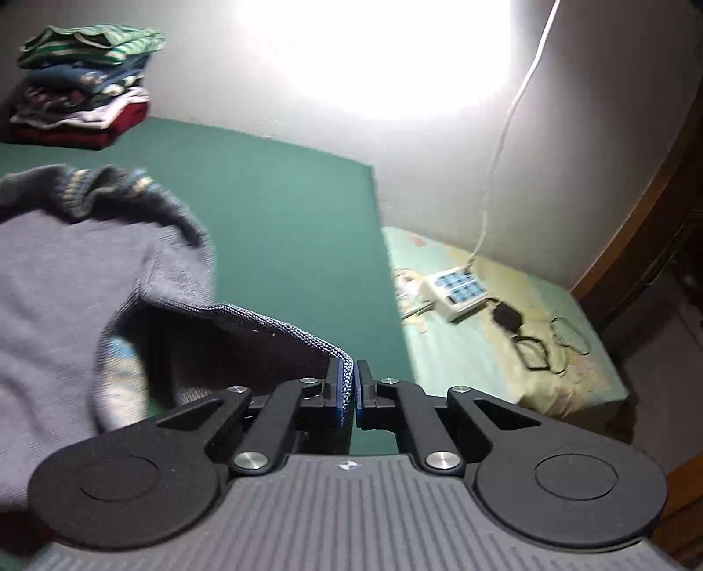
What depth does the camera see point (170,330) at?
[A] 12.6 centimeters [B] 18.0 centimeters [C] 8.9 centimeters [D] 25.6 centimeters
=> [B] 18.0 centimeters
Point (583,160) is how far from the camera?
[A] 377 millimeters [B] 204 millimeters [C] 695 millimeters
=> [C] 695 millimeters
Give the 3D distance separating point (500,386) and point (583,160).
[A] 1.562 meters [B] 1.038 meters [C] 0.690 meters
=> [C] 0.690 meters
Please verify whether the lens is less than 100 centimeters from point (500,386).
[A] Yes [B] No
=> [A] Yes
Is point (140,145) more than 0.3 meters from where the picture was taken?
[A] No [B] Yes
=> [B] Yes
